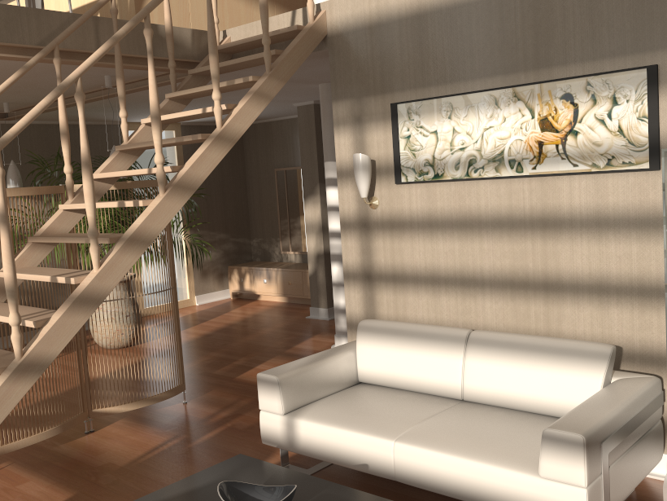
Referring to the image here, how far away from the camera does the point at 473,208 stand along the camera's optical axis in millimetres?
4108

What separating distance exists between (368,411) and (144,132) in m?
2.38

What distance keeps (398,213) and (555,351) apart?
1410mm

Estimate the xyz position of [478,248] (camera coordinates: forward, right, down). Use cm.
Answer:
(412, 82, -1)

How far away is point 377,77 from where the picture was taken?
4.43 metres

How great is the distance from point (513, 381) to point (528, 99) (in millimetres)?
1461

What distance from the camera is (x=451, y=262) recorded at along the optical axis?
4.25 m

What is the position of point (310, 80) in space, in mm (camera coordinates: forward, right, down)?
(6102, -197, -1442)

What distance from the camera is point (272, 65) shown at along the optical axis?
4348mm

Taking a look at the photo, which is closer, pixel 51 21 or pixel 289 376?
pixel 289 376

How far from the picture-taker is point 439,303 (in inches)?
171

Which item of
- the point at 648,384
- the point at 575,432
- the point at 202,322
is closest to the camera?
the point at 575,432

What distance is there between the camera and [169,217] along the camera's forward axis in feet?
12.3

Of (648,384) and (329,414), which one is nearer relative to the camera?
(648,384)

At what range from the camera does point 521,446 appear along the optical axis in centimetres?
306

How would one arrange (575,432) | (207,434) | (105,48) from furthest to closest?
1. (207,434)
2. (105,48)
3. (575,432)

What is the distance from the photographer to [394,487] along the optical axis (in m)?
3.66

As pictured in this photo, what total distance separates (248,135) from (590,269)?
705 cm

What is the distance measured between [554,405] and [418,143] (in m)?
1.70

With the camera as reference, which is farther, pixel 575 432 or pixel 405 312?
pixel 405 312

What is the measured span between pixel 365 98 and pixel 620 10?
158 cm

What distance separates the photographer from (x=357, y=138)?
4.59 meters

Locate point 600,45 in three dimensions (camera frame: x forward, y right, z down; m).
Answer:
(3.54, 1.31, -1.00)
